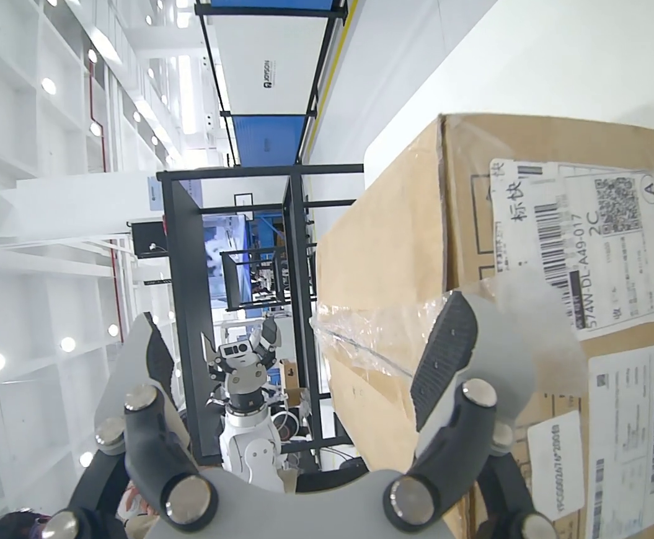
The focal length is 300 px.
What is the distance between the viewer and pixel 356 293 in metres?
0.238

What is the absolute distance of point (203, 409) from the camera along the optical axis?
778 mm

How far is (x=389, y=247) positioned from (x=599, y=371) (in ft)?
0.387

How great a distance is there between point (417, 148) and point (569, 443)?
0.154m

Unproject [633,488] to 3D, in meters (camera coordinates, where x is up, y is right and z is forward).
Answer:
(-0.111, 0.157, 0.138)

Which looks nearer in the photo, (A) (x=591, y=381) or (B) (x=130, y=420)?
(B) (x=130, y=420)

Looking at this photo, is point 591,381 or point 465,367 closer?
point 465,367

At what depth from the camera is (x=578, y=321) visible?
0.448ft

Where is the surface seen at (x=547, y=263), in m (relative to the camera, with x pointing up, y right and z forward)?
(0.002, 0.099, 0.135)

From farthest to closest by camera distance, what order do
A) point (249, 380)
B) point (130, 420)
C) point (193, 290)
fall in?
point (193, 290), point (249, 380), point (130, 420)

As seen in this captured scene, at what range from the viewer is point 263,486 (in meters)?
0.482

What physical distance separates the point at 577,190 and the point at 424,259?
7.8 cm

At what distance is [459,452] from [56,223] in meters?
4.516

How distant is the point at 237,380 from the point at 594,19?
1.845ft

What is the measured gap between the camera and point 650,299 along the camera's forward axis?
0.475 ft

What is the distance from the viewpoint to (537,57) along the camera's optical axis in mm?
251

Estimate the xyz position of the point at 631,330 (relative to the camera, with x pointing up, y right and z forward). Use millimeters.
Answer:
(-30, 150, 142)

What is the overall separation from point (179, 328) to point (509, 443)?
798mm

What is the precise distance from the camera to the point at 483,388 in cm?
7.2

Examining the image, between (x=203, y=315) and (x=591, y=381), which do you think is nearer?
(x=591, y=381)

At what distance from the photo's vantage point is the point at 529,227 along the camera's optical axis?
0.441ft

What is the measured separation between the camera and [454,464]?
0.200 feet

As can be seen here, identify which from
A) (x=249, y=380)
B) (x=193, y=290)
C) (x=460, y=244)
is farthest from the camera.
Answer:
(x=193, y=290)
